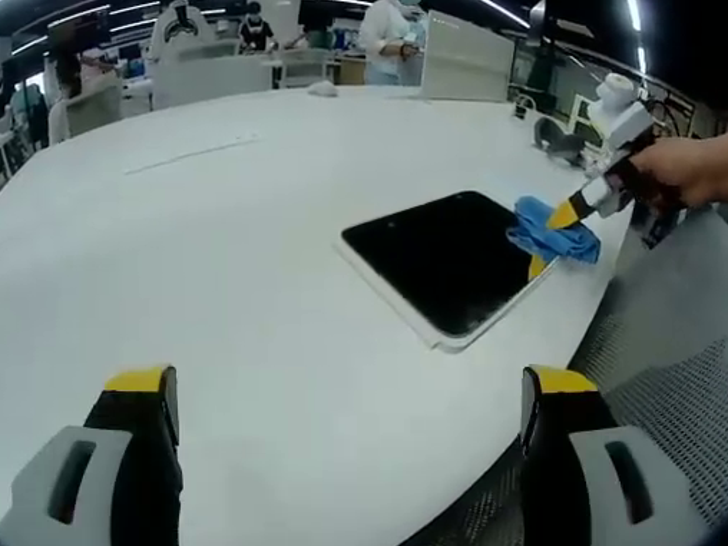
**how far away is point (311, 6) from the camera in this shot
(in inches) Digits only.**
131

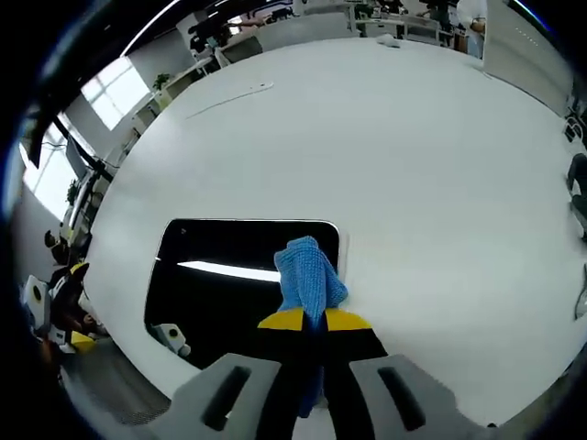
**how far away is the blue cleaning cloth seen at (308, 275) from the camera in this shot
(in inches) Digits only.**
4

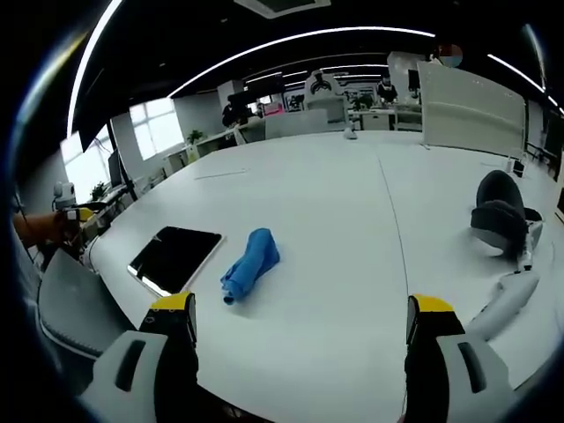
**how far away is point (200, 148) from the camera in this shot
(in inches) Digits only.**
147

